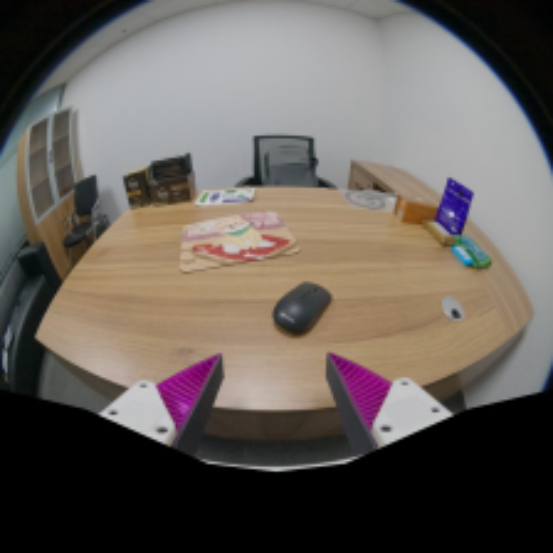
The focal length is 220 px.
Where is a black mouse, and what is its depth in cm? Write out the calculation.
Location: (297, 312)
Opposite edges: (288, 294), (314, 321)
Size in pixels = sqrt((314 - 288)^2 + (321 - 294)^2) = 37 px
True size: about 5.5 cm
Depth = focal length * true size / size in pixels = 220 * 5.5 / 37 = 32.7 cm
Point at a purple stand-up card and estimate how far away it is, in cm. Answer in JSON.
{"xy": [453, 208], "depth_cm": 52.6}
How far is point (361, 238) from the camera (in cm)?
51.0
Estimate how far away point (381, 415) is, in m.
0.071
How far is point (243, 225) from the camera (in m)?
0.536
